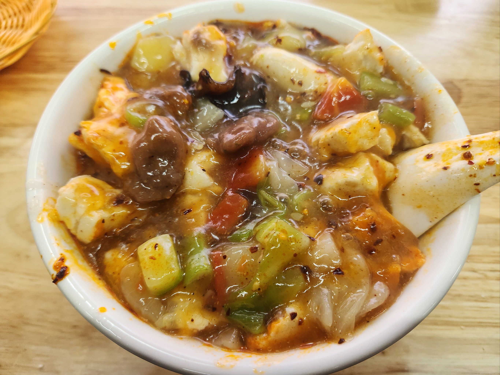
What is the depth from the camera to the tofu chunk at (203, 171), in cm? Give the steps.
Edge pixels: (205, 148), (205, 190)
Actual span parallel to the image plane ≈ 1.9 cm
Span in the image = 190 − 148 = 42 px
Focal length ≈ 330 px
Distance from the camera = focal length × actual span ÷ span in the image = 330 × 1.9 ÷ 42 = 14.9 cm
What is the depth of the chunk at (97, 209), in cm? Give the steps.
Edge pixels: (70, 179), (113, 229)
Actual span parallel to the image plane ≈ 2.8 cm
Span in the image = √((113 − 70)² + (229 − 179)²) = 66 px
Distance from the camera = focal length × actual span ÷ span in the image = 330 × 2.8 ÷ 66 = 14.0 cm
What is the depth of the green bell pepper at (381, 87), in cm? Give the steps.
Edge pixels: (359, 81), (402, 94)
Actual span parallel to the image plane ≈ 2.4 cm
Span in the image = √((402 − 359)² + (94 − 81)²) = 45 px
Distance from the camera = focal length × actual span ÷ span in the image = 330 × 2.4 ÷ 45 = 17.6 cm
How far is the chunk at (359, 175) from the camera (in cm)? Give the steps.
Edge pixels: (313, 178), (396, 173)
Actual span parallel to the image plane ≈ 3.8 cm
Span in the image = √((396 − 313)² + (178 − 173)²) = 83 px
Distance from the camera = focal length × actual span ÷ span in the image = 330 × 3.8 ÷ 83 = 15.1 cm
